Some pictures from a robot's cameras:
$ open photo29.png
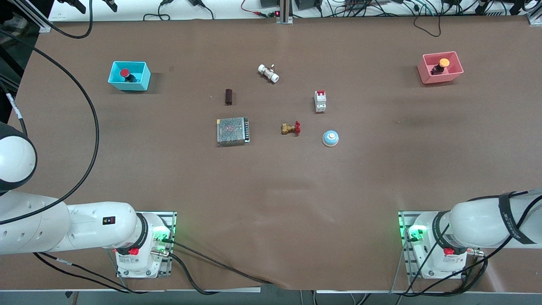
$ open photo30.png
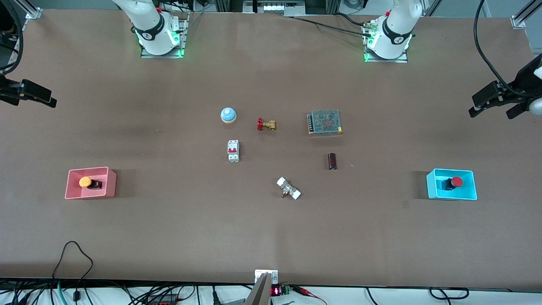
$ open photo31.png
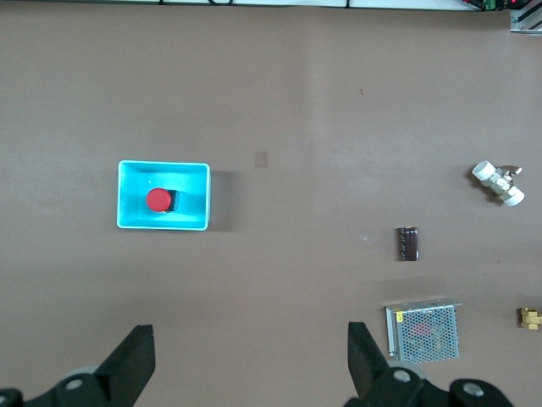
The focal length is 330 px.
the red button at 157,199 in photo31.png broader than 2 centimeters yes
